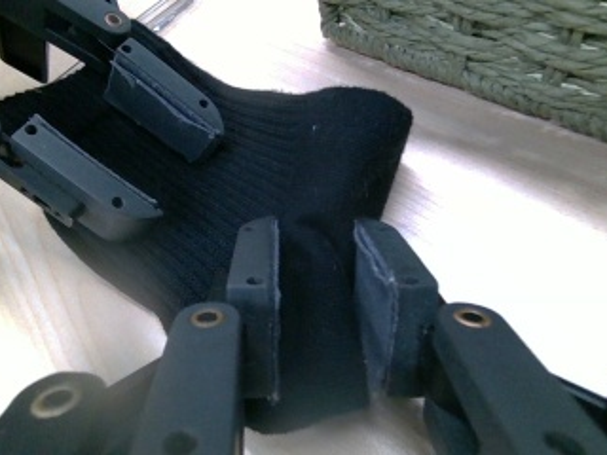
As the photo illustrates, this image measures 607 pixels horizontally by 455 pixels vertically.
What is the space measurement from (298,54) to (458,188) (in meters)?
0.090

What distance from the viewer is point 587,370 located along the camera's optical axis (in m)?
0.092

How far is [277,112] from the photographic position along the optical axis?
131 millimetres

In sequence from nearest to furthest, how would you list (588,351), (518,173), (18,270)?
(588,351) → (518,173) → (18,270)

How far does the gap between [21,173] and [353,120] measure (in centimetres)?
8.8

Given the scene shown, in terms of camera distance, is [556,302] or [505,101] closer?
[556,302]

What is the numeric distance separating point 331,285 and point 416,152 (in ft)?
0.202

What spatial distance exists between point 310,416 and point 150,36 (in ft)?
0.443

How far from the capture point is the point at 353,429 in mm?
89

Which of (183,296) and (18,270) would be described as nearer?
(183,296)

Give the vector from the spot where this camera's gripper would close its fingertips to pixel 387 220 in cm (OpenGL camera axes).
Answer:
(2.2, 1.0, -0.7)

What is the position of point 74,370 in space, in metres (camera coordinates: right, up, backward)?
(-0.069, -0.043, -0.119)

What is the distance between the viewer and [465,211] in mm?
118

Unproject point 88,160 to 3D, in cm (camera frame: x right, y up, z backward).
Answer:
(-5.7, 1.8, -10.4)

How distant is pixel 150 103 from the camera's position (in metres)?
0.131

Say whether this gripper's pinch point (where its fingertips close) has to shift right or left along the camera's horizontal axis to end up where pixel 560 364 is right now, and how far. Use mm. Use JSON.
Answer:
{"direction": "right", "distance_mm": 55}

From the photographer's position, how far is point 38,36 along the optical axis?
139mm

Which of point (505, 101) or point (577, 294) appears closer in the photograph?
point (577, 294)

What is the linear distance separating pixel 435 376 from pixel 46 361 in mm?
116

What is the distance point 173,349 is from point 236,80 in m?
0.136

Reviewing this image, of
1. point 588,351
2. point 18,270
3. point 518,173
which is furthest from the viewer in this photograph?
point 18,270

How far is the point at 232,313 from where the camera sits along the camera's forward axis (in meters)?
0.066

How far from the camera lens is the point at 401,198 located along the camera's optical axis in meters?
0.124

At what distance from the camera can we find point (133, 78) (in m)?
0.128

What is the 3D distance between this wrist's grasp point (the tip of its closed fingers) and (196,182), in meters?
0.044

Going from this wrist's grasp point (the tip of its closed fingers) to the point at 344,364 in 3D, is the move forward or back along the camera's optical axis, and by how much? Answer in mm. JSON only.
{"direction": "back", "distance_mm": 29}

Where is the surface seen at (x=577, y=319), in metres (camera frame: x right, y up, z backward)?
(0.063, -0.021, -0.098)
